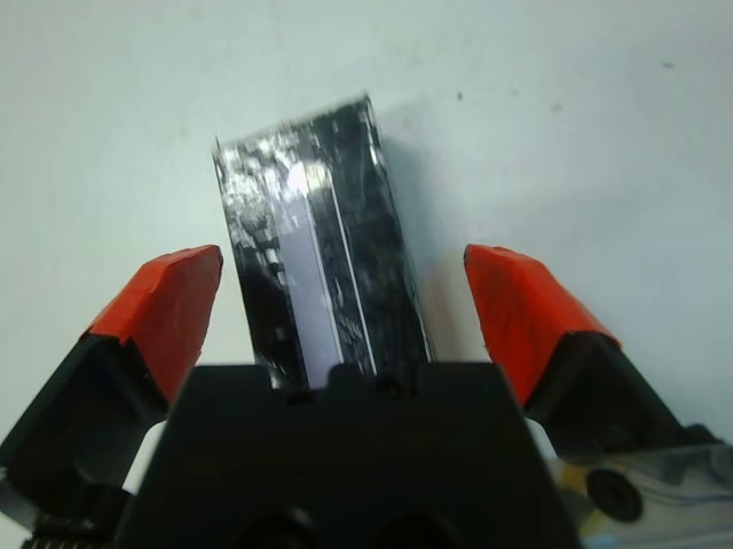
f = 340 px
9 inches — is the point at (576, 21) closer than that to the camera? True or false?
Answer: true
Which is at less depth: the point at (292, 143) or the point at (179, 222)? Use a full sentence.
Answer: Out of the point at (292, 143) and the point at (179, 222), closest to the camera is the point at (292, 143).
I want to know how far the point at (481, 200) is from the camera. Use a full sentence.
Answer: From where the picture was taken, the point at (481, 200) is about 4.6 inches away.
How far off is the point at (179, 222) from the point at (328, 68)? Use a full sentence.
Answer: distance from the point at (328, 68) to the point at (179, 222) is roughly 3.4 inches
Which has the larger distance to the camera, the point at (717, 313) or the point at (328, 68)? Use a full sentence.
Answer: For the point at (717, 313) versus the point at (328, 68), the deeper object is the point at (328, 68).
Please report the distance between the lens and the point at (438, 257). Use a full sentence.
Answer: The picture puts the point at (438, 257) at a depth of 4.7 inches.
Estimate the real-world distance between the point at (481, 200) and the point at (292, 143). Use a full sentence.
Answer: The distance from the point at (481, 200) to the point at (292, 143) is 2.6 inches.
